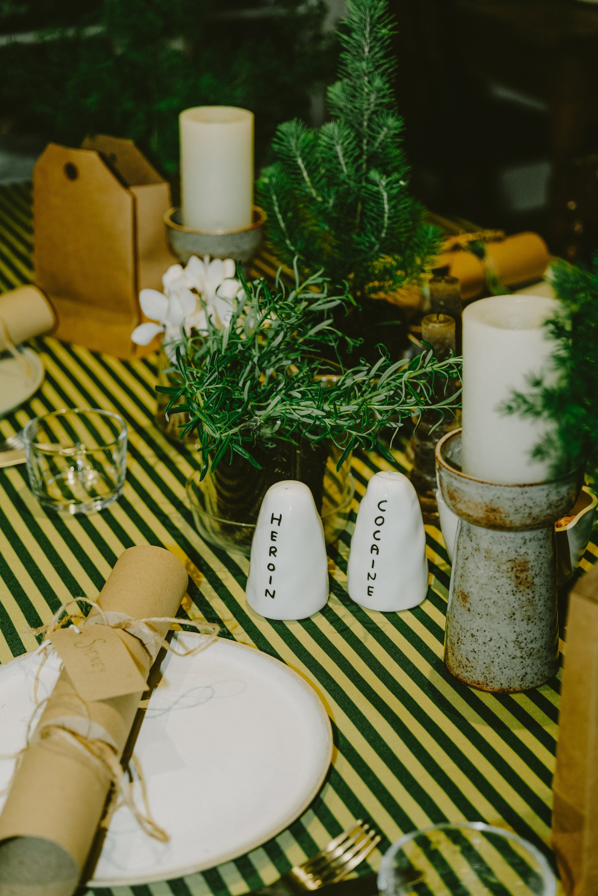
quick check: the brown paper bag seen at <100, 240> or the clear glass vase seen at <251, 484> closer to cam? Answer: The clear glass vase.
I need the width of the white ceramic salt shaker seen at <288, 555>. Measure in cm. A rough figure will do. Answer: 5 cm.
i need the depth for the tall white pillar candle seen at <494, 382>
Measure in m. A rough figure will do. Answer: 0.83 m.
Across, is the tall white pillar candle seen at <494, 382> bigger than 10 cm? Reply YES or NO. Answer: NO.
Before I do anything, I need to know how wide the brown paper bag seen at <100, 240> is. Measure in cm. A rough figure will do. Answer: 13 cm.
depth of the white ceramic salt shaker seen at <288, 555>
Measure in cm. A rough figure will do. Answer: 96 cm.
